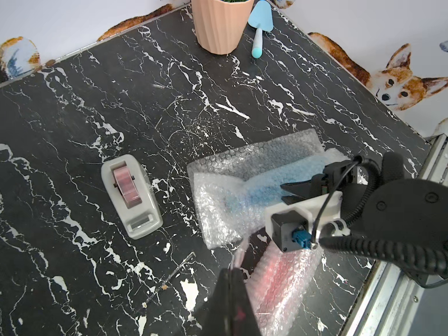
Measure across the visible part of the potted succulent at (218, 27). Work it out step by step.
True span ≈ 10.9 cm
Edges: (194, 27), (244, 27)
Apparent span = 244 - 194 = 50 px
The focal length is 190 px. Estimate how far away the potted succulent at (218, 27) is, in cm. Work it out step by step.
Distance from the camera = focal length × true span / apparent span = 190 × 10.9 / 50 = 41.4 cm
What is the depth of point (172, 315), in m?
0.29
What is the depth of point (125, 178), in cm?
28.0
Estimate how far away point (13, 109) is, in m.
0.34
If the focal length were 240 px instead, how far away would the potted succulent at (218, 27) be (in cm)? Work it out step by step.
Distance from the camera = focal length × true span / apparent span = 240 × 10.9 / 50 = 52.3 cm
